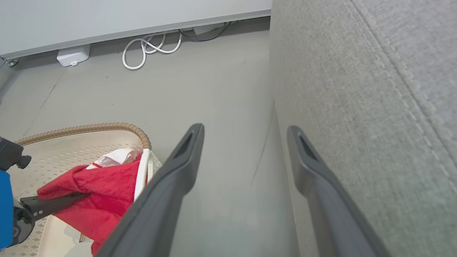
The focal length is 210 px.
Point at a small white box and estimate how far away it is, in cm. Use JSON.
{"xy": [73, 56], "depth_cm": 66.9}
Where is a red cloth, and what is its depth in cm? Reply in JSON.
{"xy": [103, 191], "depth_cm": 29.4}
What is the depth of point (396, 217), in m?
0.089
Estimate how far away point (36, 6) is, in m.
0.531
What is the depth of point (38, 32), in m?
0.589
